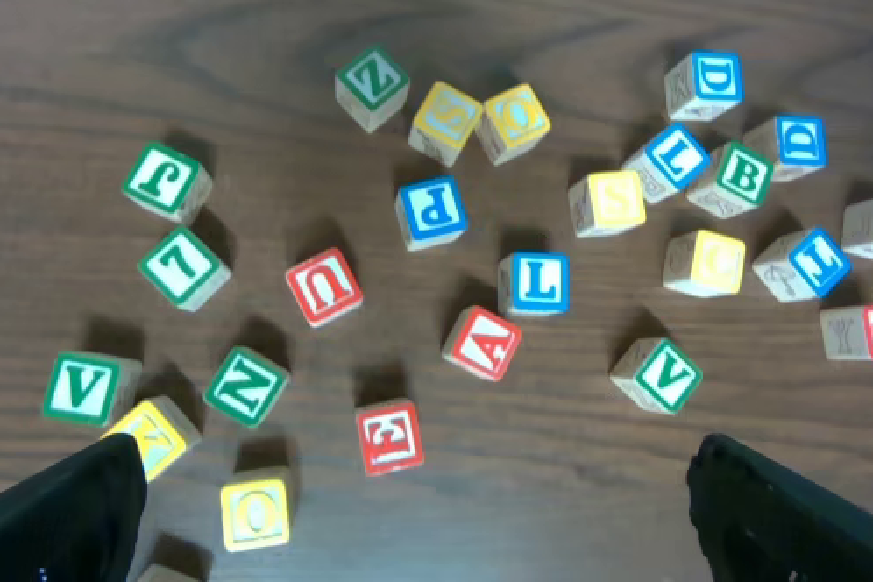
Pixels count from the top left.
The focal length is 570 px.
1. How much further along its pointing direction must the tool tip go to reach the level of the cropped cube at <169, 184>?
202mm.
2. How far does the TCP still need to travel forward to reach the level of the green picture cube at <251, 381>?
151mm.
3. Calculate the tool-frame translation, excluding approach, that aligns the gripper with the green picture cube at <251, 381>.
77mm to the left; 98mm down.
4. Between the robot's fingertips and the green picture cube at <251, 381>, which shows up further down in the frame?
The robot's fingertips.
